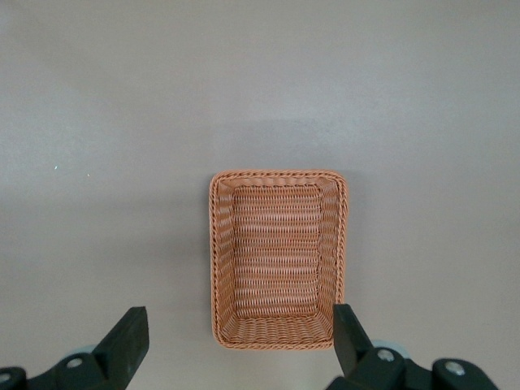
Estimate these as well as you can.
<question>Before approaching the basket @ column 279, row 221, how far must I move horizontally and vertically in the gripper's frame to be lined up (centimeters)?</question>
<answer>Right 4.8cm, down 3.9cm</answer>
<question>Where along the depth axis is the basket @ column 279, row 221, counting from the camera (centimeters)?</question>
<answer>60.4cm</answer>
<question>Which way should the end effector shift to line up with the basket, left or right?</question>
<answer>Right</answer>
